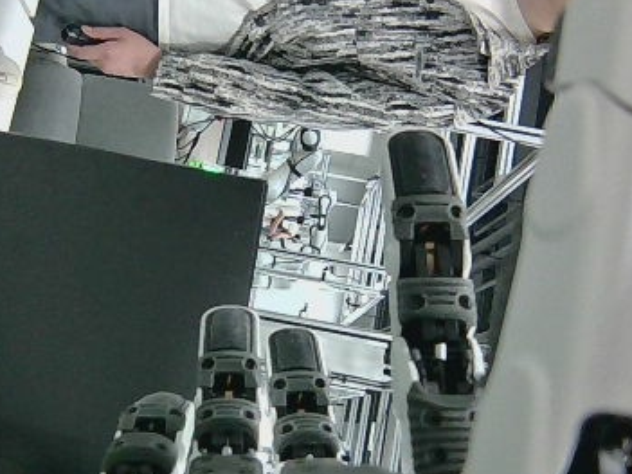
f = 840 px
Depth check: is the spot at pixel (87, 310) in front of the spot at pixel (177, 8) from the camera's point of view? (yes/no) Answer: Yes
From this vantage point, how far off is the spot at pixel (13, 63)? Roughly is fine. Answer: Around 122 cm
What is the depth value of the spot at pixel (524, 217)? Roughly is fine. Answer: Around 11 cm
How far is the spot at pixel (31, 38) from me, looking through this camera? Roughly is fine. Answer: Around 136 cm
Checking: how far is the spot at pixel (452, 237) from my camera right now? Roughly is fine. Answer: Around 21 cm
